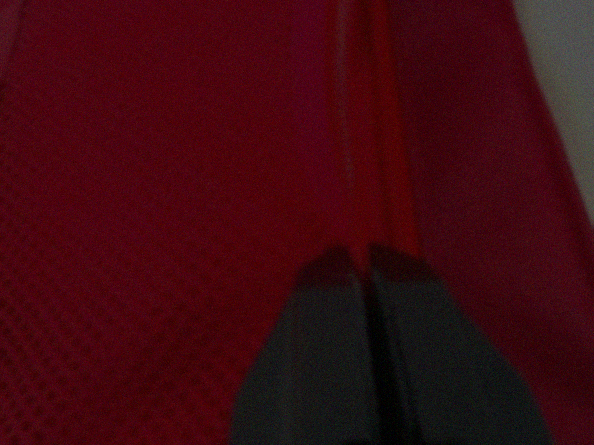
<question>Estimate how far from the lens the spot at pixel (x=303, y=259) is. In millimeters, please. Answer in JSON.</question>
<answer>{"answer_mm": 110}</answer>
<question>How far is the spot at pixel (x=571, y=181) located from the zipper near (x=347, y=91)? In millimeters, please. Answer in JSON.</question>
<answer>{"answer_mm": 54}</answer>
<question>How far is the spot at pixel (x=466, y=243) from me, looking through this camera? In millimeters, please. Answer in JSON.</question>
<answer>{"answer_mm": 124}</answer>
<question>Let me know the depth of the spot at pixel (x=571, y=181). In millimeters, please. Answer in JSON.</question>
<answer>{"answer_mm": 125}</answer>
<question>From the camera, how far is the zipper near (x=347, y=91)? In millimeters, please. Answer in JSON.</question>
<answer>{"answer_mm": 113}</answer>
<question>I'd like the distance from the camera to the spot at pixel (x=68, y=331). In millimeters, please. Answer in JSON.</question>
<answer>{"answer_mm": 119}</answer>
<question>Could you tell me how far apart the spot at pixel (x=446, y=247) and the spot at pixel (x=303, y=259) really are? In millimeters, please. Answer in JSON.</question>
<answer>{"answer_mm": 33}</answer>
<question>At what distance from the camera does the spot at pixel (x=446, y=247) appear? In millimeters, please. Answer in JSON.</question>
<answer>{"answer_mm": 122}</answer>
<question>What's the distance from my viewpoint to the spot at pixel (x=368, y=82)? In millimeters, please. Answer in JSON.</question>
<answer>{"answer_mm": 129}</answer>
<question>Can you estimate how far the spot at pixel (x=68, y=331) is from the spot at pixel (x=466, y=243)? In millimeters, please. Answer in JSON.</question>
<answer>{"answer_mm": 85}</answer>
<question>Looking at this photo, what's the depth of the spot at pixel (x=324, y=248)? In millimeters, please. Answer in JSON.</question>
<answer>{"answer_mm": 109}</answer>
